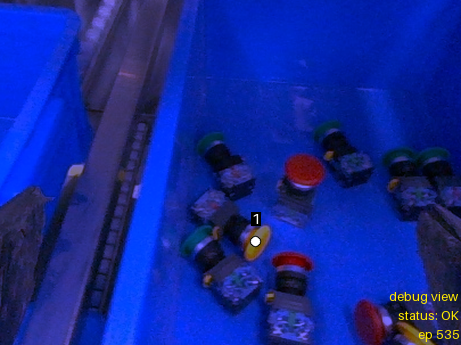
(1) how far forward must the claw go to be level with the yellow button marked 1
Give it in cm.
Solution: 21.1 centimetres.
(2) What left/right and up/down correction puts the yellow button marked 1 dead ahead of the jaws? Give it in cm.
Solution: 5.2 centimetres right, then 23.6 centimetres down.
